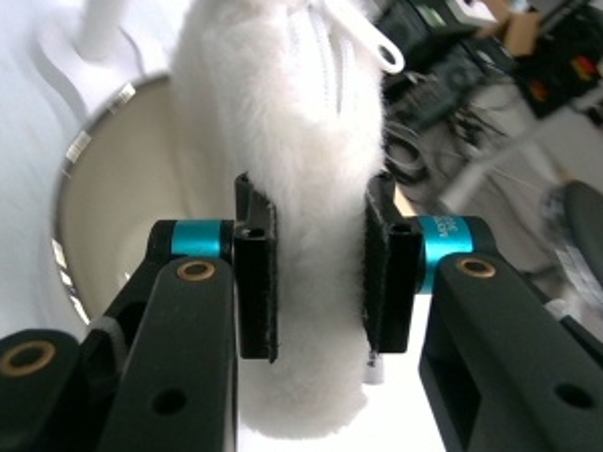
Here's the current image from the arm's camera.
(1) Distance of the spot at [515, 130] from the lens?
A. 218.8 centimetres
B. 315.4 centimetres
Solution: A
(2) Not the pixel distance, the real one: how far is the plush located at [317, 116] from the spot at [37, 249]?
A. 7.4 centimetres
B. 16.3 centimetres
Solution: B
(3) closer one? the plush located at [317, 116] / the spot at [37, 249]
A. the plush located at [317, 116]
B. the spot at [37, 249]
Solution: A
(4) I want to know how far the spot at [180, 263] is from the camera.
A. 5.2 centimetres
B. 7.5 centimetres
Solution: B
